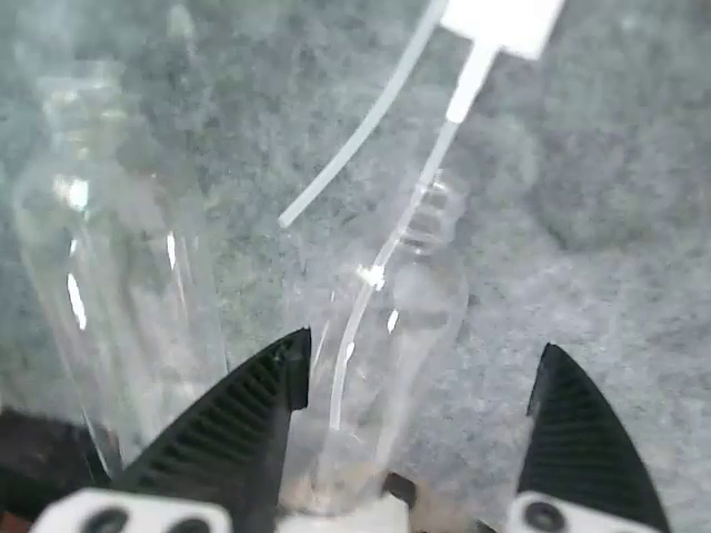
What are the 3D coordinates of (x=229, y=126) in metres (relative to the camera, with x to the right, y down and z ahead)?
(-0.036, -0.037, 0.133)

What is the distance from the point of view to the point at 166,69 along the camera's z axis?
12.5 centimetres

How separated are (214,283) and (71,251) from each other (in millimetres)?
42

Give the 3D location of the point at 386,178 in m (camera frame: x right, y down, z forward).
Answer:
(0.006, -0.025, 0.142)

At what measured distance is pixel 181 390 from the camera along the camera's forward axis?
0.598 ft

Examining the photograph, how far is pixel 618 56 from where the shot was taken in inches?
4.99

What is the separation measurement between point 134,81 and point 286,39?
0.040 meters

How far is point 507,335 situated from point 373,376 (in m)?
0.050

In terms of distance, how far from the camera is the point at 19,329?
0.543 feet

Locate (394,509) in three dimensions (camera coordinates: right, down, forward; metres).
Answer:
(0.012, 0.101, 0.209)

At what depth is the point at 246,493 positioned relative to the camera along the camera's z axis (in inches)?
3.39

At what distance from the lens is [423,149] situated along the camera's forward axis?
138 millimetres

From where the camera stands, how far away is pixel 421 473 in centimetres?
21.2

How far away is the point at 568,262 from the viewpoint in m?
0.160

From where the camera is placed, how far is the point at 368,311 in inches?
6.55

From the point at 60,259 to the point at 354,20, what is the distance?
0.110m

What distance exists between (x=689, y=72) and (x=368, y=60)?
3.27 inches

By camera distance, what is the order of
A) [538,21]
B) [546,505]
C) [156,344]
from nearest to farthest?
[546,505], [538,21], [156,344]

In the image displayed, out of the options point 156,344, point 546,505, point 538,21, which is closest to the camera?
point 546,505

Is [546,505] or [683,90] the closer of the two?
[546,505]

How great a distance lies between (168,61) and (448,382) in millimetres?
138

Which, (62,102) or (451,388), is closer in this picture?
(62,102)

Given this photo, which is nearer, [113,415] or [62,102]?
[62,102]
